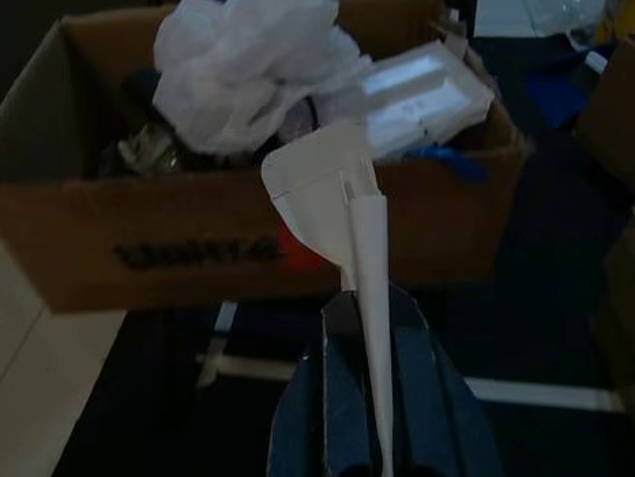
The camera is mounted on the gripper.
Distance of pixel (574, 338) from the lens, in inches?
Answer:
37.6 in
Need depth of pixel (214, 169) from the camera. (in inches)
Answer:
18.3 in
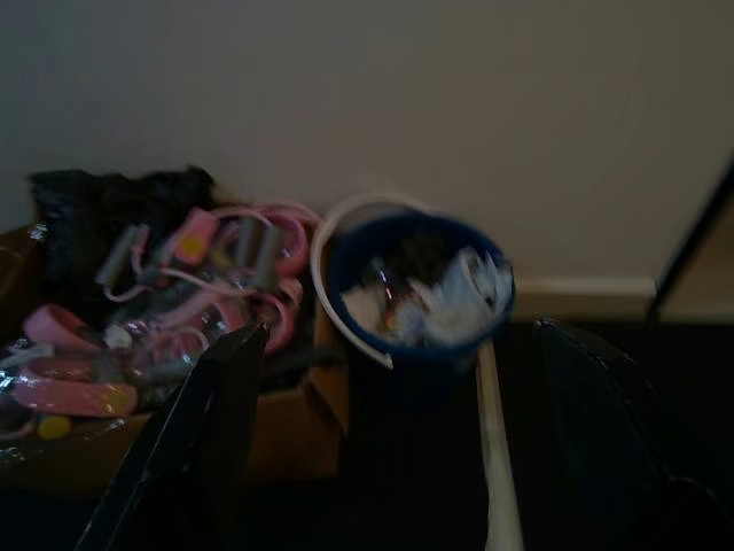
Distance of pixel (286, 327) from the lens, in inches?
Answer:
27.1 in
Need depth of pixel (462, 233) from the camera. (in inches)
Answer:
32.3 in
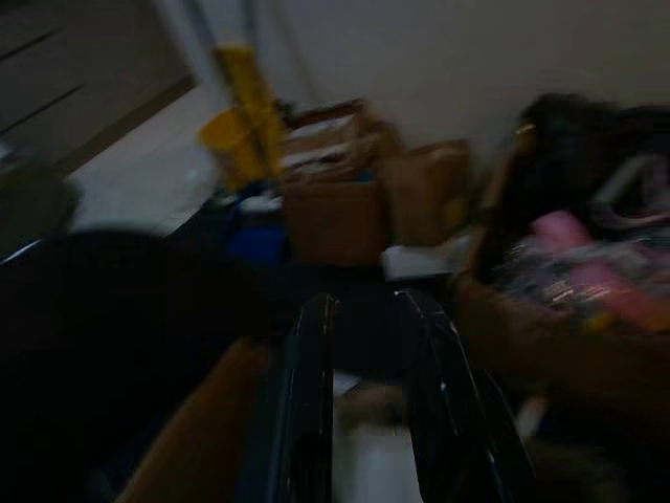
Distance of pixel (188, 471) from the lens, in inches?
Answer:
15.4 in
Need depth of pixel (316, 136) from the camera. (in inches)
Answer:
39.6 in
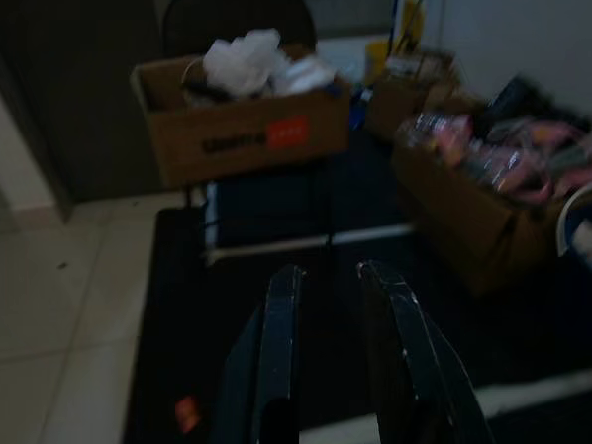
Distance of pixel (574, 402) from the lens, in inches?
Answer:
33.6 in
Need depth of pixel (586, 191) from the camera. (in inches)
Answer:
35.9 in
